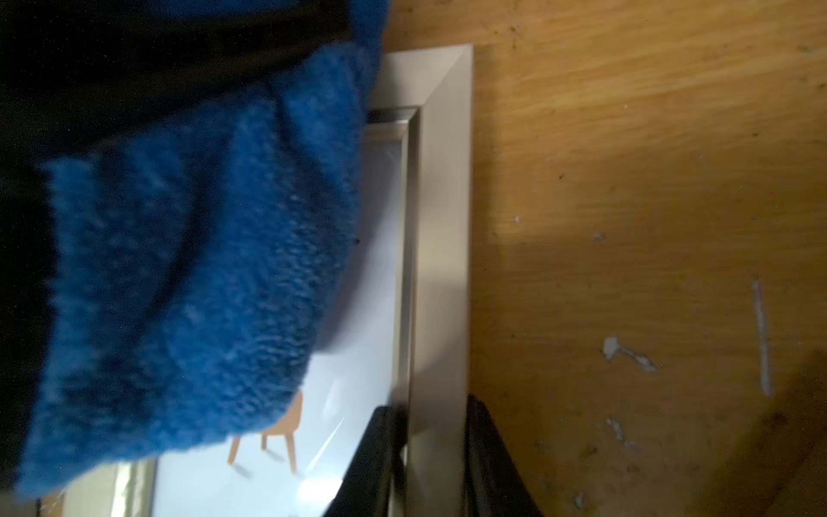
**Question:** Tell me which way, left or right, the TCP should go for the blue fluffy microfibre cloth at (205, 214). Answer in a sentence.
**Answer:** The blue fluffy microfibre cloth at (205, 214) is positioned to the gripper's left.

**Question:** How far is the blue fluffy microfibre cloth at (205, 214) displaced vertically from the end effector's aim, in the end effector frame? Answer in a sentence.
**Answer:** The tool-frame vertical offset from the gripper line to the blue fluffy microfibre cloth at (205, 214) comes out to 67 mm up.

